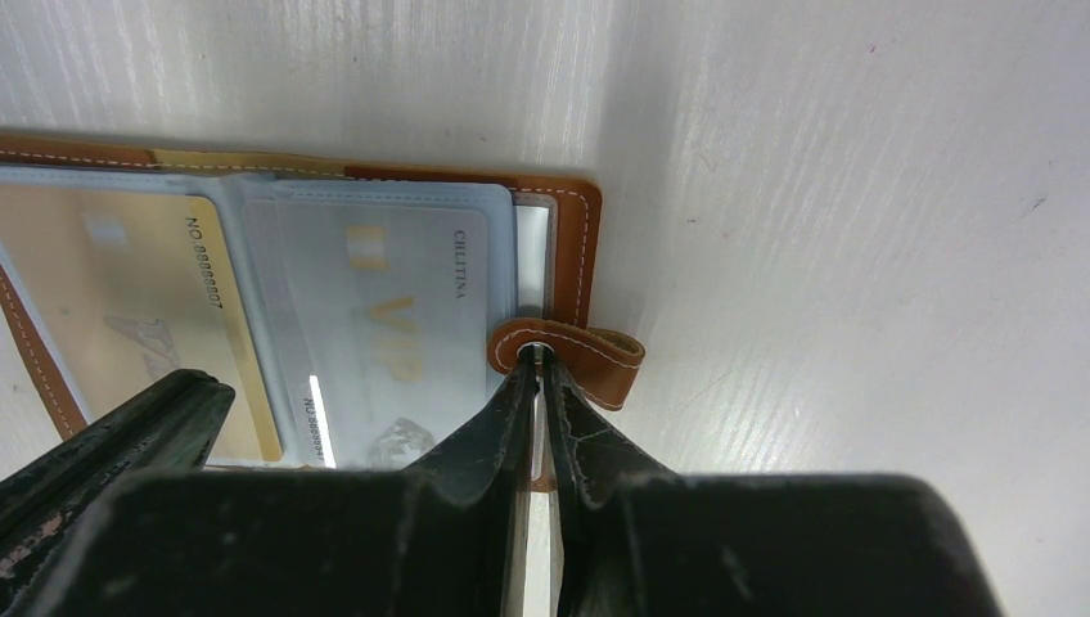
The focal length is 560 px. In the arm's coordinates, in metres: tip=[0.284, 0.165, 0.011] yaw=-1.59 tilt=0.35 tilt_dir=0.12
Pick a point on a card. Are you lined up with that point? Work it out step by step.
Card: pixel (115, 260)
Going straight down, the gripper lands at: (537, 361)
Gap right in the image: about -0.103 m
Gap up in the image: about 0.033 m
Image right, in the arm's axes = (cos(yaw), sin(yaw)) = (cos(-1.59), sin(-1.59)) = (-0.019, -1.000)
Image up, in the arm's axes = (-sin(yaw), cos(yaw)) = (1.000, -0.019)
Move = gap right * image right + gap up * image up = -0.103 * (-0.019, -1.000) + 0.033 * (1.000, -0.019) = (0.035, 0.102) m
New position = tip + move = (0.284, 0.165) + (0.035, 0.102) = (0.319, 0.267) m
Distance to move = sqrt(0.035^2 + 0.102^2) = 0.108 m
Lined up (within 0.02 m)? 0.108 >= 0.02, so no
